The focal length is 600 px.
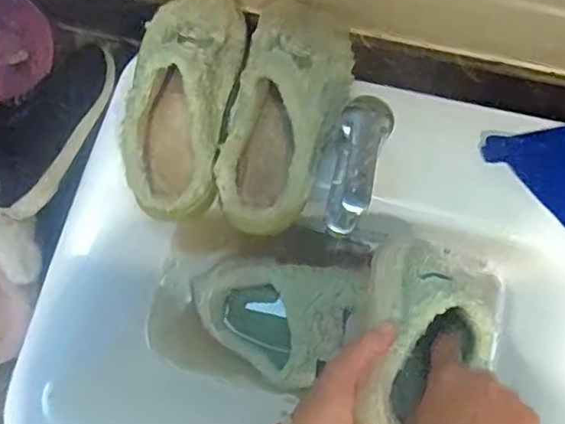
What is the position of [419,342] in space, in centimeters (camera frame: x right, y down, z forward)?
(10.3, 9.8, 45.1)

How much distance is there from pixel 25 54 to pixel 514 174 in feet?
1.93

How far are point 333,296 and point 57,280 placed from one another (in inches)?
10.82

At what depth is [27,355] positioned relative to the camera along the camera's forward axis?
56.1 centimetres

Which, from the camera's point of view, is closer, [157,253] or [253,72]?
[253,72]

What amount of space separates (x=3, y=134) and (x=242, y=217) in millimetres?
236

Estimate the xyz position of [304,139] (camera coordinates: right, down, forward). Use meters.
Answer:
(0.020, -0.067, 0.550)

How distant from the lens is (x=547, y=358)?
1.886 feet

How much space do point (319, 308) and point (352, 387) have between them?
0.655ft

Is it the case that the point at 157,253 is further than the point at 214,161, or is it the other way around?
the point at 157,253

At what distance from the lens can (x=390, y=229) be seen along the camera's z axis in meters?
0.62

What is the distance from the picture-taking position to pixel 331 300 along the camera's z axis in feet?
2.04

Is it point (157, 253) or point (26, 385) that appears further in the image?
point (157, 253)

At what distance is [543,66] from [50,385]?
1.895 feet

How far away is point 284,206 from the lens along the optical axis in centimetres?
56.4

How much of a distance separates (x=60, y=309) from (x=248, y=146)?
241mm

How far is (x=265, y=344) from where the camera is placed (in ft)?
2.02

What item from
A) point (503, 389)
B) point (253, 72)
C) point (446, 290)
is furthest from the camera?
point (253, 72)

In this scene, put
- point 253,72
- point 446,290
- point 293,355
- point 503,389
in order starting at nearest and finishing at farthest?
point 503,389 < point 446,290 < point 253,72 < point 293,355

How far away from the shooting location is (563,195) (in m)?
0.58

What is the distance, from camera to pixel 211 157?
0.56m

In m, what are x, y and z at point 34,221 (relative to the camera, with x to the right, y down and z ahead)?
(-0.241, 0.009, 0.588)

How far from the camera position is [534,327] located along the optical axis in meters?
0.59
